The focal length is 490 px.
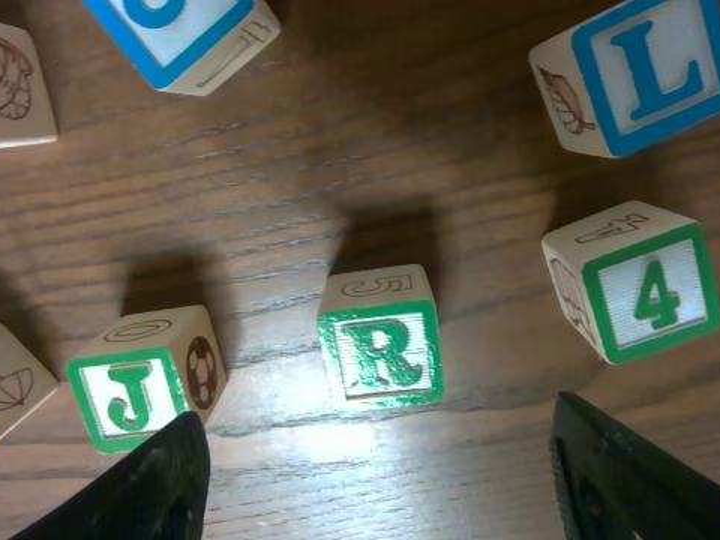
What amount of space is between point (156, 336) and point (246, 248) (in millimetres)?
36

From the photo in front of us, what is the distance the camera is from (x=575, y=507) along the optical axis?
0.294 feet

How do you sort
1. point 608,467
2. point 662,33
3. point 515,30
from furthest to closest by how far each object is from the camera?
point 515,30, point 662,33, point 608,467

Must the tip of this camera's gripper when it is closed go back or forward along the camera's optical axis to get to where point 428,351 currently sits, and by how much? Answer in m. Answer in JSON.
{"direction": "forward", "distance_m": 0.030}

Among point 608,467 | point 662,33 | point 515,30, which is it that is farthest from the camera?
point 515,30

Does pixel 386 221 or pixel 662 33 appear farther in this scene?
pixel 386 221

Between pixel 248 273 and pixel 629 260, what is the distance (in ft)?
0.347

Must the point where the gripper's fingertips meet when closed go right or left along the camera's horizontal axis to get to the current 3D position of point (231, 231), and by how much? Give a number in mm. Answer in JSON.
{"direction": "left", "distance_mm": 40}

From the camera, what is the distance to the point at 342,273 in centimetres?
15.0

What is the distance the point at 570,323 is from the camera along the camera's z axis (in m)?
0.144

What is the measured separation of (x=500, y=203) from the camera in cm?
14.3

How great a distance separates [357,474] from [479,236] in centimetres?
9.5

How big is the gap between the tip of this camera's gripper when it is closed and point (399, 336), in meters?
0.035

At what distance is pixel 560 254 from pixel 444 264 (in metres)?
0.034

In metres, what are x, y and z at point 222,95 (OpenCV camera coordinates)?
(-0.039, -0.049, 0.137)

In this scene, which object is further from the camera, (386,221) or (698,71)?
(386,221)

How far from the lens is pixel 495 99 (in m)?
0.135

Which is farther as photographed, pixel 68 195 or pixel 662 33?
pixel 68 195

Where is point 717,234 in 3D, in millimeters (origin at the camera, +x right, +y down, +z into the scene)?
(107, -11, 143)

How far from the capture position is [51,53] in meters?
0.135

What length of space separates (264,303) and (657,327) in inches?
4.33

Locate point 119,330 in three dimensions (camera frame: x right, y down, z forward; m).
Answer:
(-0.071, 0.018, 0.143)

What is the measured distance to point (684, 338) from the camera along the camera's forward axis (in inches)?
4.74

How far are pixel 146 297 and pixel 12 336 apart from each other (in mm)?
48

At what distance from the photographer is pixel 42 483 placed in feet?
0.585

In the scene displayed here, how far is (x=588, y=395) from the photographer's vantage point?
160 millimetres

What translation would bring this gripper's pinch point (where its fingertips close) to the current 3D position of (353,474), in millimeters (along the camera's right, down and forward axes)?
(-3, 38, 78)
